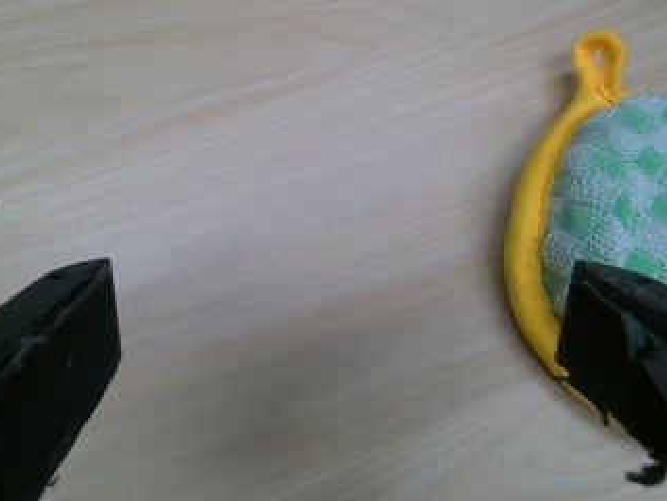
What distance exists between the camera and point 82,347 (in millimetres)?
73

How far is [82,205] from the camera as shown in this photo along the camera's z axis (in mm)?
155

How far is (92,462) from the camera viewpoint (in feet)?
0.431

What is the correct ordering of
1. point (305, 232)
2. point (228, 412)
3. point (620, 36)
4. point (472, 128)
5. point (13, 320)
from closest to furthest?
point (13, 320), point (228, 412), point (305, 232), point (472, 128), point (620, 36)

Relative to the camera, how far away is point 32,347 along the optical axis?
0.060m

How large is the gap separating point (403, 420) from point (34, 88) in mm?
183

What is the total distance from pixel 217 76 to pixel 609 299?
15.6cm

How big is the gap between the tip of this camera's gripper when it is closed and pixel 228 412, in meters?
0.061

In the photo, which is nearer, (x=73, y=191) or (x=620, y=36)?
(x=73, y=191)

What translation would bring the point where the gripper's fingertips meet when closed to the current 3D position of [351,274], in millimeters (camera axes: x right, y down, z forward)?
(6, 1, 45)

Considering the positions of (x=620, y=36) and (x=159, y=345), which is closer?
(x=159, y=345)

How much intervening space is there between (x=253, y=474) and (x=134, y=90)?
14.6cm

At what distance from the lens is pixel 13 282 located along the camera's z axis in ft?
0.473

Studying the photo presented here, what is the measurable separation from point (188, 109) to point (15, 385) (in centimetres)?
13.7

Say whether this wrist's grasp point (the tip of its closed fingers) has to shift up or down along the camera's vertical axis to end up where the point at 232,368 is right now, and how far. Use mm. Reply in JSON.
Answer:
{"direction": "down", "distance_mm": 31}

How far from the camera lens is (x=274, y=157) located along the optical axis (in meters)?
0.170

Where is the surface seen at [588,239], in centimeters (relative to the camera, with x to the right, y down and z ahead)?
(7.7, -0.3, 14.3)

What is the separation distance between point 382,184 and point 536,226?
2.12 inches

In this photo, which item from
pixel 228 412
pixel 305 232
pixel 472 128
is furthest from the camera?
pixel 472 128

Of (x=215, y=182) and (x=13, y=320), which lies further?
(x=215, y=182)

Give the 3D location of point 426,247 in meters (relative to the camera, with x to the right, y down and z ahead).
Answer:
(0.033, -0.001, 0.165)

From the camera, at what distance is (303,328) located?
151mm

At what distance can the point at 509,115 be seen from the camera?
187mm

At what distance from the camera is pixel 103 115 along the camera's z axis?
16.7 centimetres

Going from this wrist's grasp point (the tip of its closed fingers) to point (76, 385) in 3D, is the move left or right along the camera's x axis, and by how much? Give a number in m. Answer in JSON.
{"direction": "left", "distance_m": 0.043}

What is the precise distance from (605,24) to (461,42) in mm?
66

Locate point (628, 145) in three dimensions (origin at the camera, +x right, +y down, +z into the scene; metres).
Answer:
(0.094, -0.034, 0.152)
